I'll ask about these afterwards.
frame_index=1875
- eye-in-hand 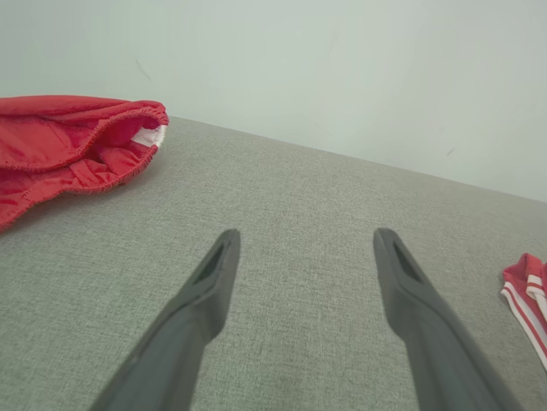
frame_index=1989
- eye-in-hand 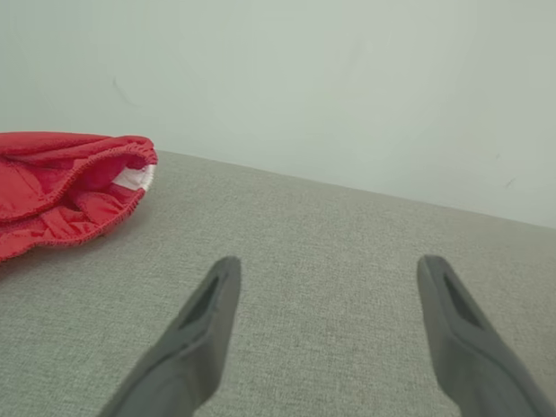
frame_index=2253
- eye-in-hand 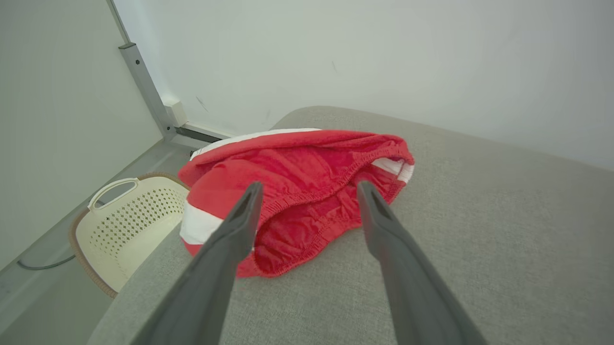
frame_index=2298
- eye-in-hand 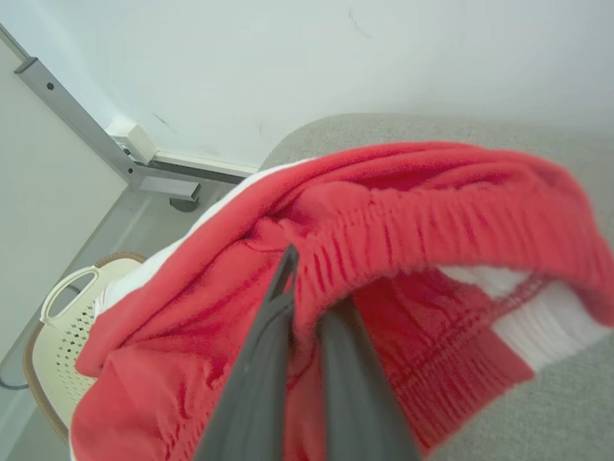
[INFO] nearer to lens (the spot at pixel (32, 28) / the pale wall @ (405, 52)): pale wall @ (405, 52)
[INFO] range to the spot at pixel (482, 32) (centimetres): 31.1
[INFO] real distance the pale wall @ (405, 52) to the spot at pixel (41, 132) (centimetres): 60.6
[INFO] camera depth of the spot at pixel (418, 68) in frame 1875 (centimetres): 54.9
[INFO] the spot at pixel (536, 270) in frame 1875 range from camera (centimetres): 23.4
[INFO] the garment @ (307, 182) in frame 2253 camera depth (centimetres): 25.3
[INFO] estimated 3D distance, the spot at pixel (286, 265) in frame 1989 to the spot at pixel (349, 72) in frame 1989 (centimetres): 38.6
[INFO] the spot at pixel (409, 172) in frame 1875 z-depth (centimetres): 44.5
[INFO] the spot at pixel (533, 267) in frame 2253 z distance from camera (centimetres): 20.6
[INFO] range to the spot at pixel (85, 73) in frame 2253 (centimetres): 56.0
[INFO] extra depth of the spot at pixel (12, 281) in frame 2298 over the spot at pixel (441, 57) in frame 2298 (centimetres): 15.2
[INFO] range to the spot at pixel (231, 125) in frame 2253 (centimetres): 75.1
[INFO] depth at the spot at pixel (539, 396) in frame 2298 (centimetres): 13.4
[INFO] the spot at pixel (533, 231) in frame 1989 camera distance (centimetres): 44.9
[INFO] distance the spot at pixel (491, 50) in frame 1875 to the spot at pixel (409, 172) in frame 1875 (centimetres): 28.3
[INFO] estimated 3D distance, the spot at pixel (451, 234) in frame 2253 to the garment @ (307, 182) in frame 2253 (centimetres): 15.7
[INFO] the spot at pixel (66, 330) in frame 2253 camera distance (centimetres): 44.5
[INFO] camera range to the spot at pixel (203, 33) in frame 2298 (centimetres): 42.9
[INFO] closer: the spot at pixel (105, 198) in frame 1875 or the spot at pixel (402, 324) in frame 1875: spot at pixel (402, 324) in frame 1875
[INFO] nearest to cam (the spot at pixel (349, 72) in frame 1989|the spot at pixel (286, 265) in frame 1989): spot at pixel (286, 265) in frame 1989
